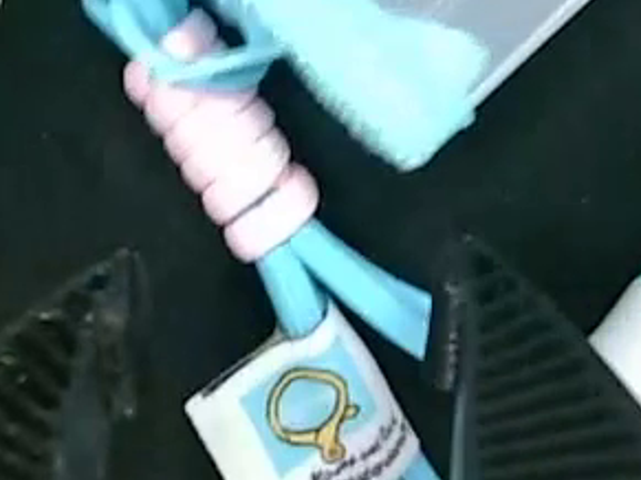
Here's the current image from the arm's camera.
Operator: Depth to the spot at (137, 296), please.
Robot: 0.12 metres
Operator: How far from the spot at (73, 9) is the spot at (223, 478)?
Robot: 0.08 metres
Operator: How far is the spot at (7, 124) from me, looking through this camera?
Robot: 0.14 metres
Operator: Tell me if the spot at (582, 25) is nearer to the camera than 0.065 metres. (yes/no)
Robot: no
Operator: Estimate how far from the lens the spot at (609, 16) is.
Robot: 0.15 metres
